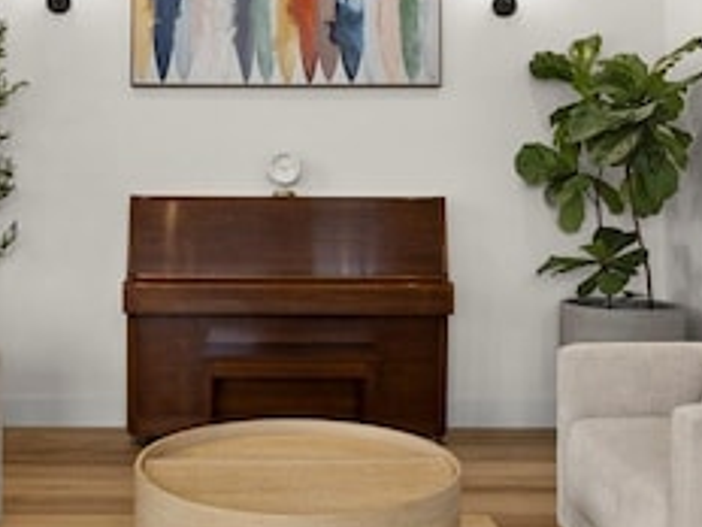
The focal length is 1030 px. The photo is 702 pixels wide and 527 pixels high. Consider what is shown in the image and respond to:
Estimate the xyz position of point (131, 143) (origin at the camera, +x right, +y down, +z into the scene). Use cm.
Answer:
(-96, -53, 448)

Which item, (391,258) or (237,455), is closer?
(237,455)

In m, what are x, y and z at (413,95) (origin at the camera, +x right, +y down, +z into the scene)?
(0.27, -0.74, 4.47)

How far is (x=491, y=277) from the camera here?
4576 mm

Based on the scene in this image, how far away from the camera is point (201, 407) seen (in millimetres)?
4102

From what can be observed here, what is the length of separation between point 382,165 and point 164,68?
104 cm

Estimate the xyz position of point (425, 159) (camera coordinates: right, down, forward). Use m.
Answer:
(0.33, -0.47, 4.50)

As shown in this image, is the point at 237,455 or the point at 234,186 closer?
the point at 237,455

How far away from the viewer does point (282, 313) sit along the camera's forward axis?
4.01m

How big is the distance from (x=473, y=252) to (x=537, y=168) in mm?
503

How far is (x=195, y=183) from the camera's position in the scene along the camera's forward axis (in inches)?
177

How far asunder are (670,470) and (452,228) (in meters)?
2.28

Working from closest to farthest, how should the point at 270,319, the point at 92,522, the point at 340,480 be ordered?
the point at 340,480 → the point at 92,522 → the point at 270,319

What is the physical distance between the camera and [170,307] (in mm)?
3992

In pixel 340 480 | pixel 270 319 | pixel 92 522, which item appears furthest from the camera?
pixel 270 319

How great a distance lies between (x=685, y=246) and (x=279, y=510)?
269 cm

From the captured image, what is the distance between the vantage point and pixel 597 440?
9.16ft

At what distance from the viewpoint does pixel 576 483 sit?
2.94 metres

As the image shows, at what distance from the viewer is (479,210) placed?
4.54m

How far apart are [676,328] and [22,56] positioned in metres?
2.96

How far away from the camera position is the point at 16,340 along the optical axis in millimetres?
4574

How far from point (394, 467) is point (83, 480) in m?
1.58
